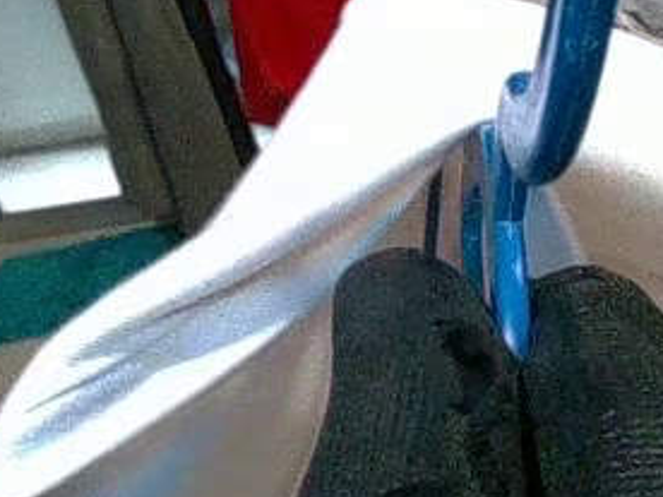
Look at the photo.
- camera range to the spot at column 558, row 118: 3 in
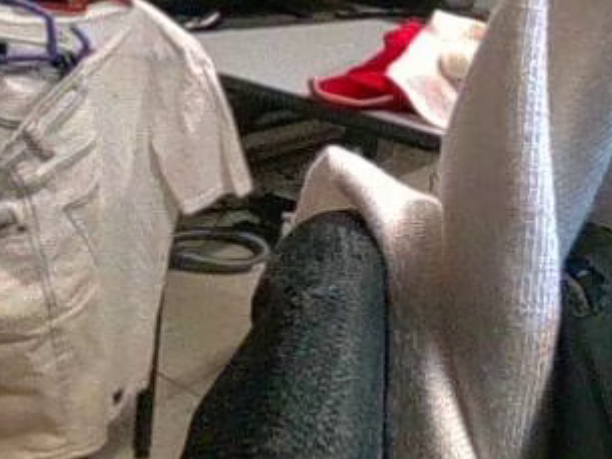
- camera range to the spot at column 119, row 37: 36 in
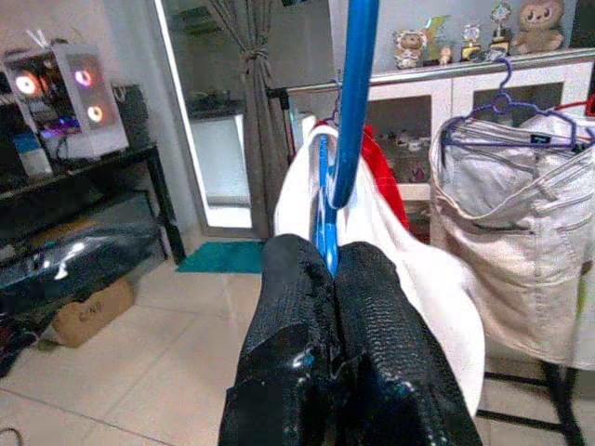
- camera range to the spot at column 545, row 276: 28 in
